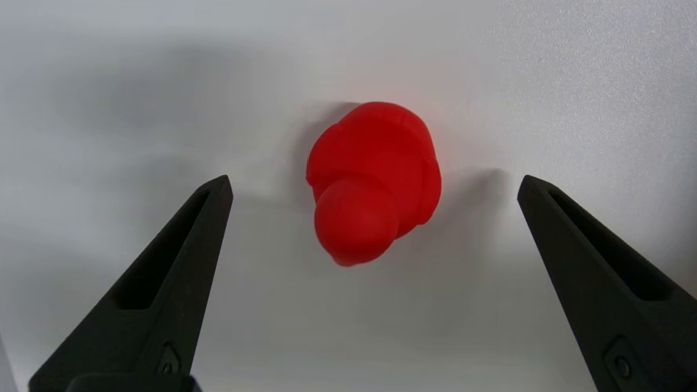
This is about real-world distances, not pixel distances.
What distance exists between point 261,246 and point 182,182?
4.6cm

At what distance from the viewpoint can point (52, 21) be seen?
0.162m

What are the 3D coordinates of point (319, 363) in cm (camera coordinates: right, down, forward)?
(-1.5, 8.5, 19.1)

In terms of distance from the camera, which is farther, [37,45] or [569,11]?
[37,45]

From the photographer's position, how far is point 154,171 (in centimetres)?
17.5

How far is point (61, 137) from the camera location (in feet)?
0.596

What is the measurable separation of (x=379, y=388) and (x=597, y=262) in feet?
0.454

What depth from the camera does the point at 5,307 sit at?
0.774 ft

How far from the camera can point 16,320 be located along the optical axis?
0.238m

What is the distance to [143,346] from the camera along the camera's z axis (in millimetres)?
65

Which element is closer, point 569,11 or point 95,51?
point 569,11

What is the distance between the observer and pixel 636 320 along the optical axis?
7.1 centimetres

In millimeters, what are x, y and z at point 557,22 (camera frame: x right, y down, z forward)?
(65, -55, 119)

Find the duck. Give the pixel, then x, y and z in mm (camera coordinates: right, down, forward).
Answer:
(381,147), at (10, -15, 118)

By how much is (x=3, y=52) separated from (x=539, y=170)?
23.2 centimetres

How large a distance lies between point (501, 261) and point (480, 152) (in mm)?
45

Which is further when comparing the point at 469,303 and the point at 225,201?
the point at 469,303

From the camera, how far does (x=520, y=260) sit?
14.8cm
